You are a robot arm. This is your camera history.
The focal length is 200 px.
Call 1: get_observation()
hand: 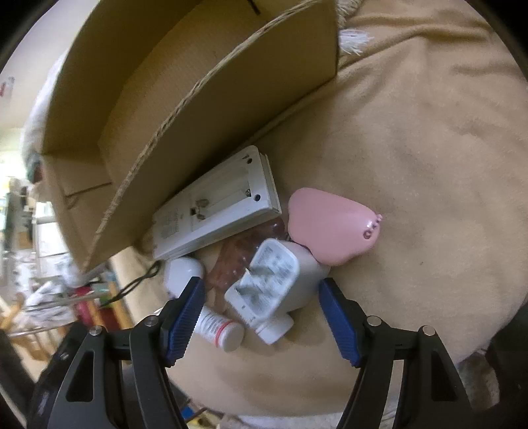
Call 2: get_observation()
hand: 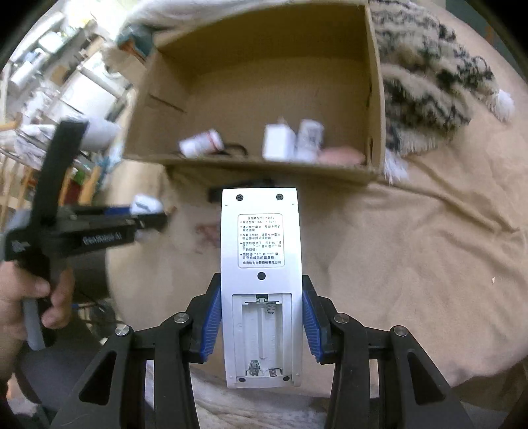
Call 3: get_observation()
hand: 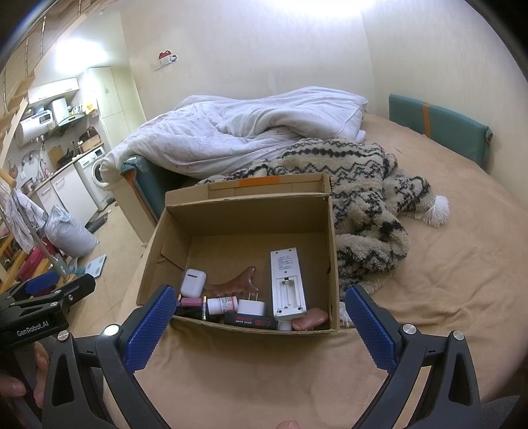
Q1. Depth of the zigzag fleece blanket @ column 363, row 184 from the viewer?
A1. Close to 39.7 cm.

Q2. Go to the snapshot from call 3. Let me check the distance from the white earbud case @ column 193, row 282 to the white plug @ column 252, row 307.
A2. It's about 12.1 cm.

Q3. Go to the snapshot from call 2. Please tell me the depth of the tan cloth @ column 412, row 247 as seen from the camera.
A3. It's about 16.0 cm away.

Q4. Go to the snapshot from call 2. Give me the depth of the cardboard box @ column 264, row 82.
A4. The camera is 22.8 cm from the cardboard box @ column 264, row 82.

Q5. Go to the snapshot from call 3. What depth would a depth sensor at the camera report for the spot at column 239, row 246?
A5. Estimated at 38.5 cm.

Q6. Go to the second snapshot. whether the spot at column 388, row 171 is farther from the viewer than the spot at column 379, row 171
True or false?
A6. True

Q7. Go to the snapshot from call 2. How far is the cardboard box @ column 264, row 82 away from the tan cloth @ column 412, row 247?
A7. It's about 27.2 cm.

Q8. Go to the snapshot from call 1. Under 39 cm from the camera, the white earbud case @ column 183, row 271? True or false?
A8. True

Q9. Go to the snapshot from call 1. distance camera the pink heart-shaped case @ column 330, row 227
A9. The camera is 10.7 cm from the pink heart-shaped case @ column 330, row 227.

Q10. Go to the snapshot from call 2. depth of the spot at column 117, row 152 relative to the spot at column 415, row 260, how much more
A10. Roughly 113.9 cm farther from the camera.

